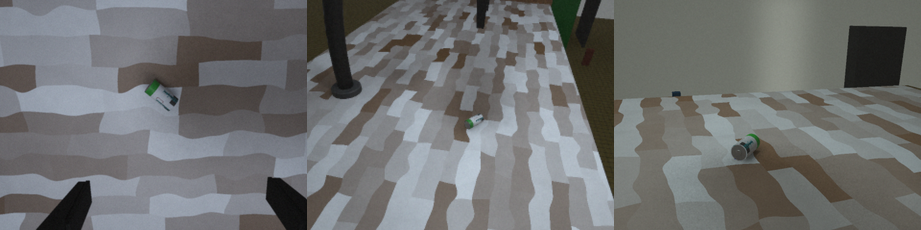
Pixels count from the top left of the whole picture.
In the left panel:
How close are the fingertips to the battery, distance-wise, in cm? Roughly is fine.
26

